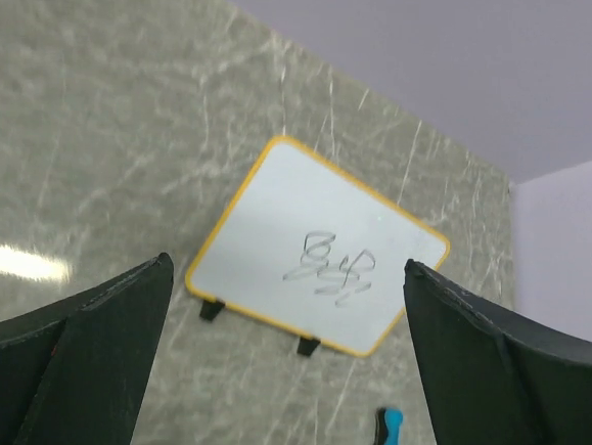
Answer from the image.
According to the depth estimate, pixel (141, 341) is 122 millimeters from the camera.
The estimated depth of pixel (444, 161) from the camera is 852 millimeters.
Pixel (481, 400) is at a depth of 86 millimeters.
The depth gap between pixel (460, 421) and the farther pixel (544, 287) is 791 millimeters.
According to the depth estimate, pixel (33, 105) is 441 millimeters from the camera.
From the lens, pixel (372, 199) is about 482 millimeters away.
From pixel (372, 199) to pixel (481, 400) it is 405 millimeters.
